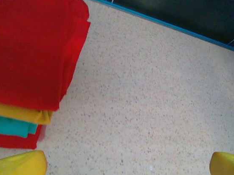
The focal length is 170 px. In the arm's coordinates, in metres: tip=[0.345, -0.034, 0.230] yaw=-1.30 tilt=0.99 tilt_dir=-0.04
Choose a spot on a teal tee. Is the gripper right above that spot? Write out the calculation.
Teal tee: at (10, 125)
Going straight down, the gripper lands at: (73, 172)
Error right in the picture ≈ -0.094 m
Error up in the picture ≈ 0.051 m
Picture right, in the arm's axes = (cos(yaw), sin(yaw)) = (cos(-1.30), sin(-1.30)) = (0.267, -0.964)
Picture up, in the arm's axes = (-sin(yaw), cos(yaw)) = (0.964, 0.267)
Move = error right × picture right + error up × picture up = -0.094 × (0.267, -0.964) + 0.051 × (0.964, 0.267) = (0.024, 0.104) m
New position = tip + move = (0.345, -0.034) + (0.024, 0.104) = (0.369, 0.070) m
Length of the move = √(0.024² + 0.104²) = 0.107 m
Lined up (within 0.02 m)? 0.107 ≥ 0.02, so no
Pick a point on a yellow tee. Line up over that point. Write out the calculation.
Yellow tee: at (19, 113)
Going straight down, the gripper lands at: (73, 172)
Error right in the picture ≈ -0.083 m
Error up in the picture ≈ 0.058 m
Picture right, in the arm's axes = (cos(yaw), sin(yaw)) = (cos(-1.30), sin(-1.30)) = (0.267, -0.964)
Picture up, in the arm's axes = (-sin(yaw), cos(yaw)) = (0.964, 0.267)
Move = error right × picture right + error up × picture up = -0.083 × (0.267, -0.964) + 0.058 × (0.964, 0.267) = (0.034, 0.095) m
New position = tip + move = (0.345, -0.034) + (0.034, 0.095) = (0.379, 0.061) m
Length of the move = √(0.034² + 0.095²) = 0.101 m
Lined up to begin with (within 0.02 m)? 0.101 ≥ 0.02, so no
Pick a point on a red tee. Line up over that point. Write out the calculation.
Red tee: at (28, 49)
Going straight down, the gripper lands at: (73, 172)
Error right in the picture ≈ -0.086 m
Error up in the picture ≈ 0.124 m
Picture right, in the arm's axes = (cos(yaw), sin(yaw)) = (cos(-1.30), sin(-1.30)) = (0.267, -0.964)
Picture up, in the arm's axes = (-sin(yaw), cos(yaw)) = (0.964, 0.267)
Move = error right × picture right + error up × picture up = -0.086 × (0.267, -0.964) + 0.124 × (0.964, 0.267) = (0.097, 0.116) m
New position = tip + move = (0.345, -0.034) + (0.097, 0.116) = (0.442, 0.082) m
Length of the move = √(0.097² + 0.116²) = 0.151 m
Lined up to begin with (within 0.02 m)? 0.151 ≥ 0.02, so no
